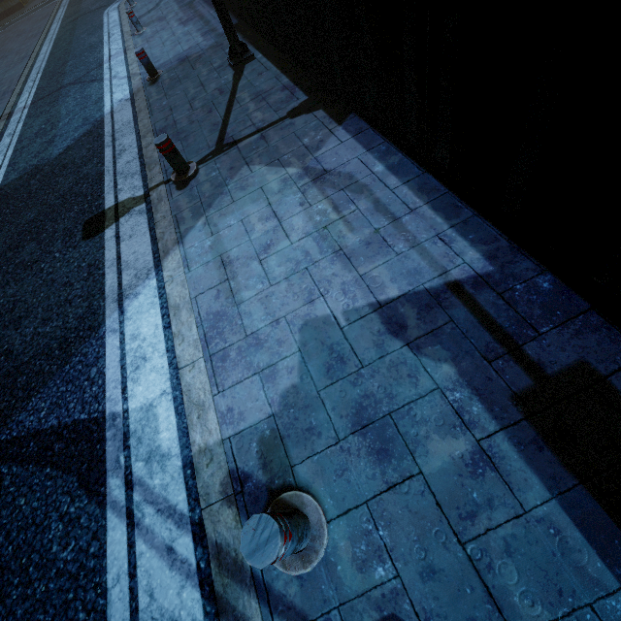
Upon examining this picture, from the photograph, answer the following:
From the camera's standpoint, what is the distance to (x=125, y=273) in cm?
411

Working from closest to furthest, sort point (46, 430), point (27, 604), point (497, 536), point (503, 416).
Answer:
point (497, 536), point (503, 416), point (27, 604), point (46, 430)

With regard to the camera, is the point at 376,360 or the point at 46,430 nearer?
the point at 376,360

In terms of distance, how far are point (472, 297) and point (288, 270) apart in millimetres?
1767

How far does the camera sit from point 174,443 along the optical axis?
272 cm

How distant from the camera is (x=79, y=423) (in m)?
3.09

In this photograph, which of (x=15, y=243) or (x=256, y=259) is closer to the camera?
(x=256, y=259)

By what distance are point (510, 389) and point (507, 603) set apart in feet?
3.89

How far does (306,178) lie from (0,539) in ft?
15.6

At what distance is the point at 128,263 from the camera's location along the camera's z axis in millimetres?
4199

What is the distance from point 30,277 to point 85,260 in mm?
1047

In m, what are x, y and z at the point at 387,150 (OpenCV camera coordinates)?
(0.95, -1.96, 3.82)

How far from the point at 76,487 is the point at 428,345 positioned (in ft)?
10.8

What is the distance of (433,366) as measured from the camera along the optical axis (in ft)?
7.86

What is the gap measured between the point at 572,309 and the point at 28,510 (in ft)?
15.9

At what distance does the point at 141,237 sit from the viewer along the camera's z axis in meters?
4.46

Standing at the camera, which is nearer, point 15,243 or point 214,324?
point 214,324

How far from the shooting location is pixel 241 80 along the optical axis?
6.19 m

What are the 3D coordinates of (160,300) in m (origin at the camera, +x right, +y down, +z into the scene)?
(-1.79, -0.12, 3.70)

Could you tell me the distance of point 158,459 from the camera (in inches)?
105

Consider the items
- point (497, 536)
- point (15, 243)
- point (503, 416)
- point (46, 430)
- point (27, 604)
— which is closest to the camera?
point (497, 536)

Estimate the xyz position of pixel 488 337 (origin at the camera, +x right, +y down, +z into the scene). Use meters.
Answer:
(1.37, 0.20, 2.38)

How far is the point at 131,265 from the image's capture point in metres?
4.16
